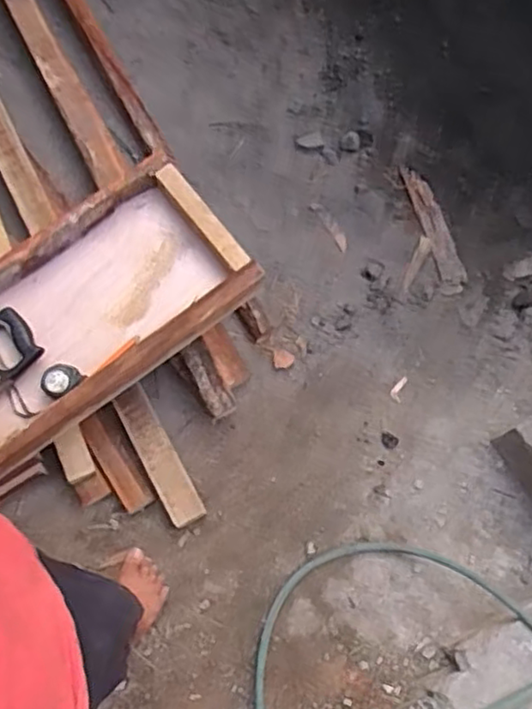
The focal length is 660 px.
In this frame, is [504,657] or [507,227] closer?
[504,657]

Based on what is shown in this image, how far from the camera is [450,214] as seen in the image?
4.880ft

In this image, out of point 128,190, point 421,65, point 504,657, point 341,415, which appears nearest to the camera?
point 504,657

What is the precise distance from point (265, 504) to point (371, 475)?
0.224 m

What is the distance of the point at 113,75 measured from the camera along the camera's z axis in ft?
5.086

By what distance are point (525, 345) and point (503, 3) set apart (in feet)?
2.442

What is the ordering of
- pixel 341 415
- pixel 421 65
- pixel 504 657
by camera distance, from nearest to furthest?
pixel 504 657 < pixel 341 415 < pixel 421 65

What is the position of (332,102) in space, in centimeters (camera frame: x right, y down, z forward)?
(14.6, -55.5, 156.3)

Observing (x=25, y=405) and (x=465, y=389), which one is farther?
(x=465, y=389)

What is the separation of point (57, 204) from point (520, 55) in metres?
1.035

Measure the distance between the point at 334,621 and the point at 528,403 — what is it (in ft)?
1.966

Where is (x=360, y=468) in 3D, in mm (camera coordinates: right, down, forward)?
(193, 234, 1341)

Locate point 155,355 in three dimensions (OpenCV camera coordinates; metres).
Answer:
(-0.193, 0.003, 1.163)

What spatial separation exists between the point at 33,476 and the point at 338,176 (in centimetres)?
91.3

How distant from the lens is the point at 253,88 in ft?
5.287

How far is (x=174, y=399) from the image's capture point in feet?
4.467

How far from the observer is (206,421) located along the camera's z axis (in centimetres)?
135.3

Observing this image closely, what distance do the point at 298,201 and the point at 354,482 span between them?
0.633 metres

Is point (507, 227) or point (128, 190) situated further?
point (507, 227)

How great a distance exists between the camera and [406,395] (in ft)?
4.589

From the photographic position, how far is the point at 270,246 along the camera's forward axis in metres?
1.501

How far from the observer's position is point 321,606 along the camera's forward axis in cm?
123.4

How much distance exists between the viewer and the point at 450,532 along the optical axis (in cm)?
129.4
